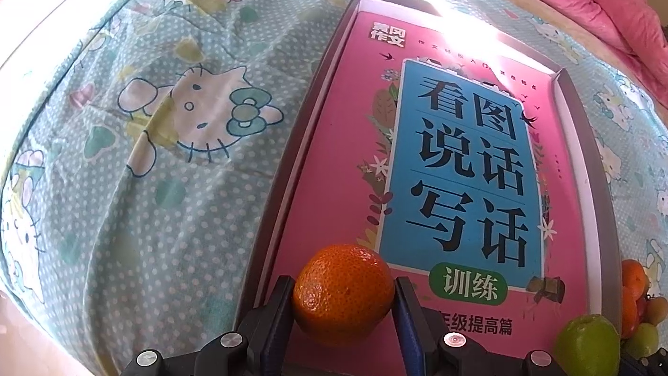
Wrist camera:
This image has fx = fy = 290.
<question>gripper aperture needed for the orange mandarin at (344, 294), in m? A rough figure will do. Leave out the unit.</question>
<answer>0.04</answer>
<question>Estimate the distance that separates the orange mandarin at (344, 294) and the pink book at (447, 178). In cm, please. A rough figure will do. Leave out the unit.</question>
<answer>10</answer>
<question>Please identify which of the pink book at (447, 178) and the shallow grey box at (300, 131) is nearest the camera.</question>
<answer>shallow grey box</answer>
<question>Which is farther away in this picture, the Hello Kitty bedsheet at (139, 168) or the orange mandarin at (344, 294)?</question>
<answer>Hello Kitty bedsheet</answer>
